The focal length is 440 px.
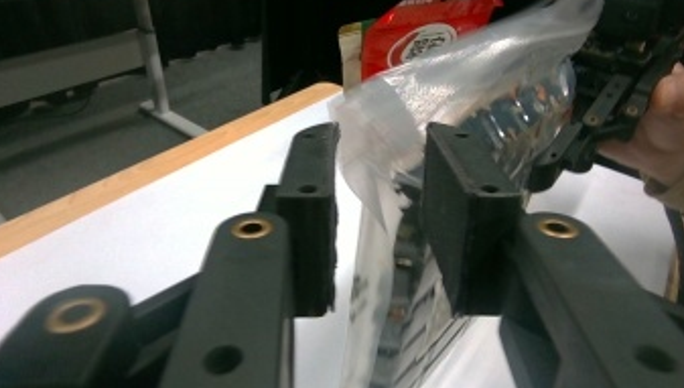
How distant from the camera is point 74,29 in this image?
6.263ft

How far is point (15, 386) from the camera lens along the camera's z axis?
0.159 feet

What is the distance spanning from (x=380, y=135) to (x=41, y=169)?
1858 millimetres

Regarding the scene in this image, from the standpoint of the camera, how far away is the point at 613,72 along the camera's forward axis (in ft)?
0.831

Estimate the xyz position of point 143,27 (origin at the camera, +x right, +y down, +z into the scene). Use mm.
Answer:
(-784, -658, 1734)

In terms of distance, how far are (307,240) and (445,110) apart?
0.080m

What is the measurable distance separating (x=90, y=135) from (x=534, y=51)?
2013 millimetres

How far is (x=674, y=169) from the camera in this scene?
321 millimetres

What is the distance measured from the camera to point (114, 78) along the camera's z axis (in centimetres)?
226.4

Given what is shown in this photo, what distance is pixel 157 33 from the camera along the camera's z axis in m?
2.322

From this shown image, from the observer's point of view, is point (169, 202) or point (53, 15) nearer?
point (169, 202)

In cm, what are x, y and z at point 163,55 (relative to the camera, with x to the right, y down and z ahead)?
(-97.5, -75.7, 240.8)

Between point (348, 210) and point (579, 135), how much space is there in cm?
28.6

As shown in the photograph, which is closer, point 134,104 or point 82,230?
point 82,230

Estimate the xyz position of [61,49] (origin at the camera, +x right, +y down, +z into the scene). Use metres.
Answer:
(-1.008, -0.520, 1.588)

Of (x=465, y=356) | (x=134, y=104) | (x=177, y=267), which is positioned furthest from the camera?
(x=134, y=104)

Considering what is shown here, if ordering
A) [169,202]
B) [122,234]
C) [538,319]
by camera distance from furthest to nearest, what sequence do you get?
[169,202], [122,234], [538,319]

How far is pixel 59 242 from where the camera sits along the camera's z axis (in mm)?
425

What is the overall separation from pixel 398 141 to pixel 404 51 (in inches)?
14.70

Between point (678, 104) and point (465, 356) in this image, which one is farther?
point (465, 356)

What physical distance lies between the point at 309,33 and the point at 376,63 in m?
1.159

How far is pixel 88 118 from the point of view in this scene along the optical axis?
1938 mm

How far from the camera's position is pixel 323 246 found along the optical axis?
86 millimetres
